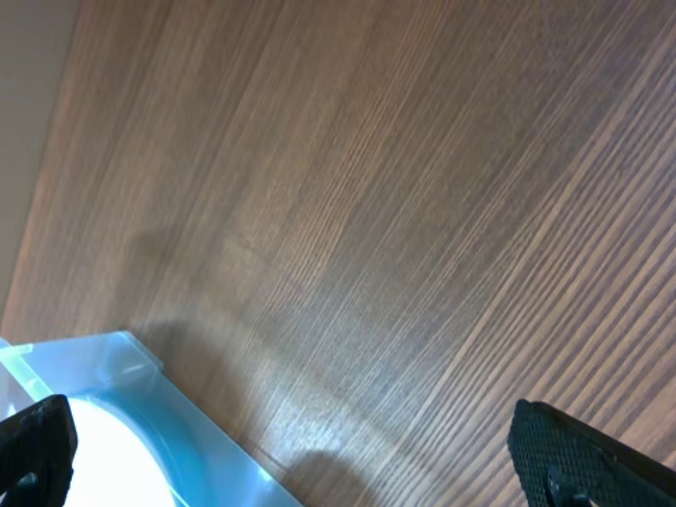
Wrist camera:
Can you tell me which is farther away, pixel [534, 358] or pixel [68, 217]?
For pixel [534, 358] versus pixel [68, 217], the deeper object is pixel [68, 217].

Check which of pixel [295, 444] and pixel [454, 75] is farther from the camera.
Checking pixel [295, 444] against pixel [454, 75], the farther from the camera turns out to be pixel [295, 444].

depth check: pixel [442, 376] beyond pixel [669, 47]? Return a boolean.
true

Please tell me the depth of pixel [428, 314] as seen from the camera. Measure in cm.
Pixel [428, 314] appears at a camera distance of 34.0 cm.

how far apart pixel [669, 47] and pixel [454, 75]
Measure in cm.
The distance from pixel [669, 47] to pixel [454, 75] is 11.9 cm.

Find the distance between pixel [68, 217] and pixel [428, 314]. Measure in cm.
Between pixel [68, 217] and pixel [428, 314], the distance is 42.0 cm.

